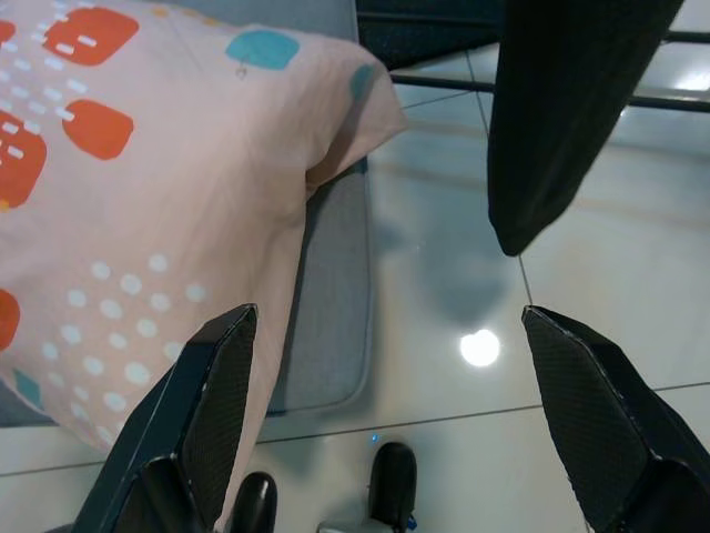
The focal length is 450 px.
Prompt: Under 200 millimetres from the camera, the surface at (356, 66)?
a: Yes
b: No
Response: b

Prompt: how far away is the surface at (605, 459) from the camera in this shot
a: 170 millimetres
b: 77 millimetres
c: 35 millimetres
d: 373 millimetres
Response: b

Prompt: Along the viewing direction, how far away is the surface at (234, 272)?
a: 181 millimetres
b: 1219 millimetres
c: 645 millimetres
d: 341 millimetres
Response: d

